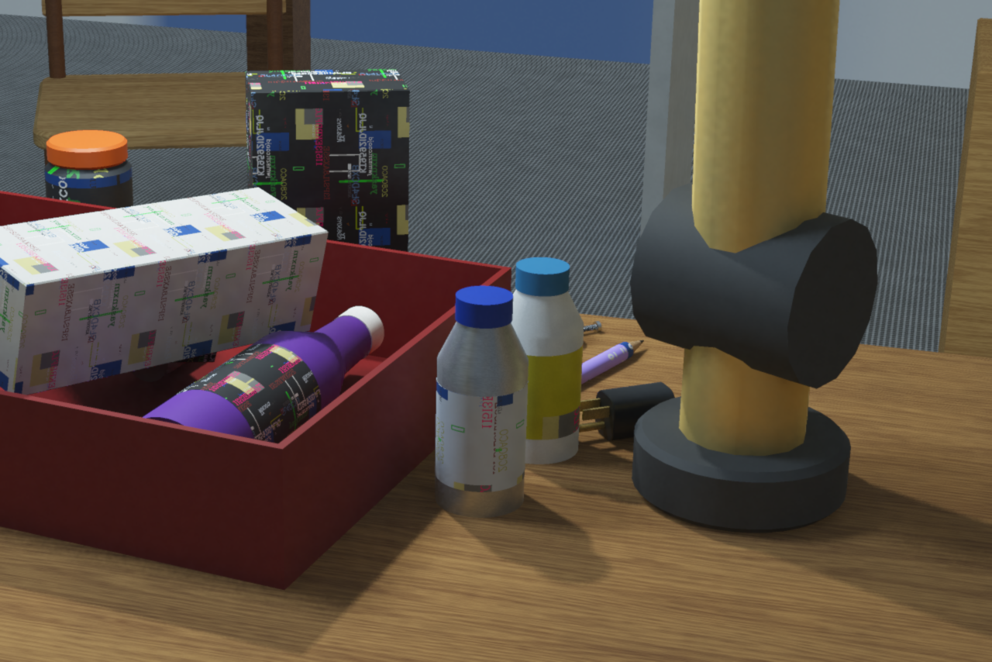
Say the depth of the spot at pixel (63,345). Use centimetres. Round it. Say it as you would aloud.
Ninety-six centimetres.

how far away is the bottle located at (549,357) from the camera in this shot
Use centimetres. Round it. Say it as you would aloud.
One hundred one centimetres.

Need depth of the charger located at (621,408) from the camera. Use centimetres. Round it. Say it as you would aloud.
One hundred five centimetres.

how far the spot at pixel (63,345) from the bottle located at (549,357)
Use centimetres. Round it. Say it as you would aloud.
Twenty-six centimetres.

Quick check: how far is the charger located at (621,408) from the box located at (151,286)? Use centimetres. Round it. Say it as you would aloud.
Twenty-eight centimetres.

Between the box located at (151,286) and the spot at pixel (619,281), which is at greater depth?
The spot at pixel (619,281).

